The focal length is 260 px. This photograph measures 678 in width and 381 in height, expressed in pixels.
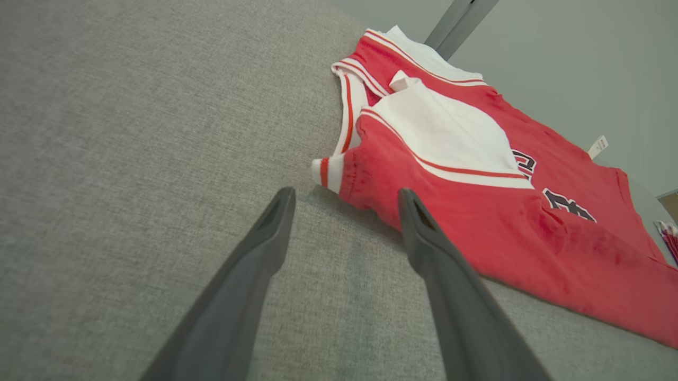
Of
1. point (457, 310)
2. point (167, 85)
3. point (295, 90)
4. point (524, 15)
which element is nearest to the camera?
point (457, 310)

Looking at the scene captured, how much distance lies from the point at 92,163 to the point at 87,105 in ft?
0.12

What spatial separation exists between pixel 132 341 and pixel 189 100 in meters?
0.12

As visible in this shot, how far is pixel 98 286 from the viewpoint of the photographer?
94 millimetres

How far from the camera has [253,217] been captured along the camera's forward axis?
128 millimetres

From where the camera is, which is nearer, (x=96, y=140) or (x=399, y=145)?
(x=96, y=140)

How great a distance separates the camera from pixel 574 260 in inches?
7.75

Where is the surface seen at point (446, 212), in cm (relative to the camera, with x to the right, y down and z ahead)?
(7.0, 2.0, 16.7)

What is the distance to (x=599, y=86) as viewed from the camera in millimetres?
587

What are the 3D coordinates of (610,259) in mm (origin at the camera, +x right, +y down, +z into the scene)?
(235, 67, 211)

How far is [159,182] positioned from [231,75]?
8.5 cm

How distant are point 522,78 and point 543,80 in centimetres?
5.1

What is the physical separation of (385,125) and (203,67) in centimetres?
12.1

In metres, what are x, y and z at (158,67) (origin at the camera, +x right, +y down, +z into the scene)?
(-0.106, -0.067, 0.148)

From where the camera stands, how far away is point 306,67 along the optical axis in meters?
0.20

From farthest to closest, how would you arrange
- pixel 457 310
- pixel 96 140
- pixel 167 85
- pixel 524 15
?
pixel 524 15, pixel 167 85, pixel 96 140, pixel 457 310

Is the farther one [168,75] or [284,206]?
[168,75]

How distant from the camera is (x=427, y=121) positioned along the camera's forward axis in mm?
189

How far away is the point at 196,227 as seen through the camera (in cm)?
11.6

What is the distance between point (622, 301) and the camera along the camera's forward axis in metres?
0.20

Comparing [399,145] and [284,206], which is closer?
[284,206]

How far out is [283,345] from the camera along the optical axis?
10.8 cm

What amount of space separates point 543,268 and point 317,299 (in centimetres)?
16.0
